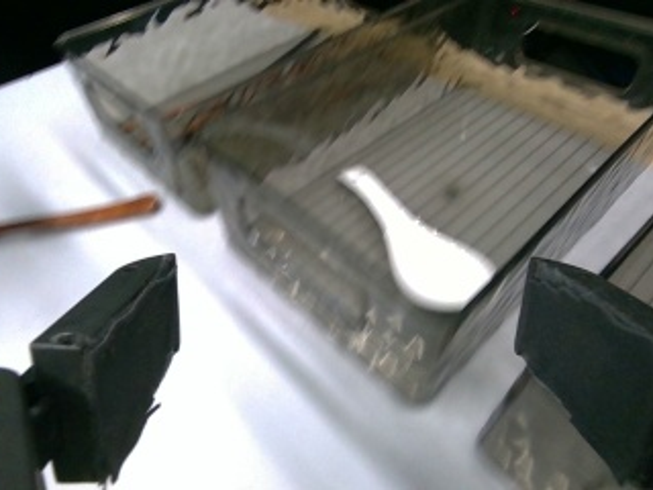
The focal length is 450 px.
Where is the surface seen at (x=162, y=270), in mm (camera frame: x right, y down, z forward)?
(-31, 5, 82)

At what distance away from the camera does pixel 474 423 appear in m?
0.20

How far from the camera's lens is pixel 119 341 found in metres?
0.07

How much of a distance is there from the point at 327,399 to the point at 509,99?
27.9 centimetres

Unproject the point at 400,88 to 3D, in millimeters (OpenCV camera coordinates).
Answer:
(53, -113, 322)

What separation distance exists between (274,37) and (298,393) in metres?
0.36

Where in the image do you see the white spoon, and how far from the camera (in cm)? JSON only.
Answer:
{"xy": [417, 246], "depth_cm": 24.4}

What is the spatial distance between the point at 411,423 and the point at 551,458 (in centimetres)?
6.2

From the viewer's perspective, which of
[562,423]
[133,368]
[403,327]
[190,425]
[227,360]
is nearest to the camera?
[133,368]

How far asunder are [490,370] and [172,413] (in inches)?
5.89

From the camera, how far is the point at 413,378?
18.3cm

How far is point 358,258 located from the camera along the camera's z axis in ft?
0.53

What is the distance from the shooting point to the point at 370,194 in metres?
0.27

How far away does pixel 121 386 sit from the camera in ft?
0.22

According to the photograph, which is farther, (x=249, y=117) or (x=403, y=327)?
(x=249, y=117)

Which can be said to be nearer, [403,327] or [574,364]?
[574,364]

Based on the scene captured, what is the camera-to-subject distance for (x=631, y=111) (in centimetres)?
30.5

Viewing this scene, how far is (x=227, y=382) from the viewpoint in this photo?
212 mm
